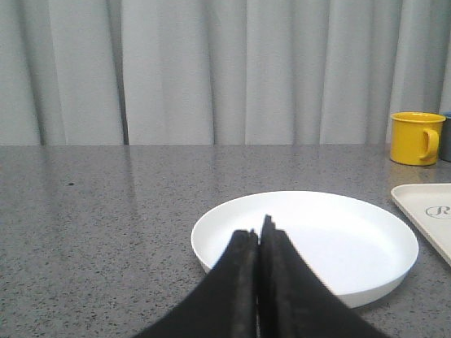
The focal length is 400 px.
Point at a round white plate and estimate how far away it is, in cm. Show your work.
Position in the image: (361, 250)
Edges: (202, 215), (410, 266)
Span in pixels = √((410 - 202)² + (266 - 215)²) = 214 px
Actual span ≈ 18.3 cm
Depth = focal length · actual span / span in pixels = 400 · 18.3 / 214 = 34.2 cm
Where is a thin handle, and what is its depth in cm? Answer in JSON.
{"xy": [433, 137], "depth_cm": 55.3}
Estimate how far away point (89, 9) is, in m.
0.648
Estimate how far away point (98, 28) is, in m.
0.658
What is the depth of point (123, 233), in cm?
38.5
